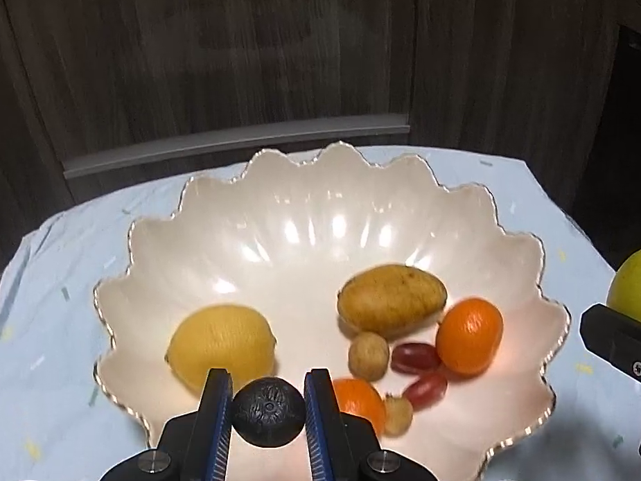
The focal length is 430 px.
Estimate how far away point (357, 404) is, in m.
0.204
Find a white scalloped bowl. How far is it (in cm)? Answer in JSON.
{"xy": [274, 238], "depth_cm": 33.6}
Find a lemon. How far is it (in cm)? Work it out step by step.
Location: (228, 335)
Opposite edges: (173, 371), (269, 325)
Size in pixels = sqrt((269 - 173)^2 + (371 - 325)^2) = 106 px
True size ≈ 6.1 cm
Depth = focal length * true size / size in pixels = 430 * 6.1 / 106 = 24.7 cm
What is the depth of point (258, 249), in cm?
33.3
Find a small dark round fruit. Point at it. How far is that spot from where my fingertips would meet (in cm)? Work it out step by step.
Where the fingertips would meet: pixel (266, 386), depth ≈ 13.1 cm
Small dark round fruit: pixel (266, 410), depth ≈ 11.3 cm
Forward = object depth - fingertip depth = 11.3 - 13.1 = -1.8 cm
Right of the fingertips ≈ 0.0 cm
Down from the fingertips ≈ 0.2 cm
Straight-line distance = sqrt(forward^2 + right^2 + down^2) = sqrt((-1.8)^2 + 0.0^2 + 0.2^2) = 1.8 cm
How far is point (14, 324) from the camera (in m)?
0.314
